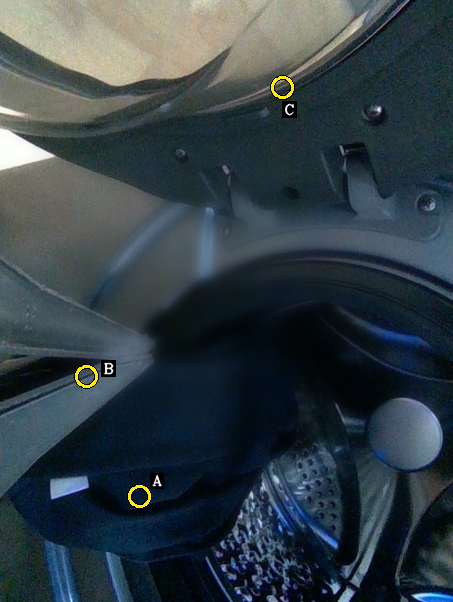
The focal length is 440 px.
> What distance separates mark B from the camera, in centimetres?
approx. 7.6 centimetres
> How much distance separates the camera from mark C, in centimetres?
approx. 20.9 centimetres
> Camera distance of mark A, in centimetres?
approx. 36.4 centimetres
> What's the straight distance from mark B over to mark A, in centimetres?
approx. 32.8 centimetres
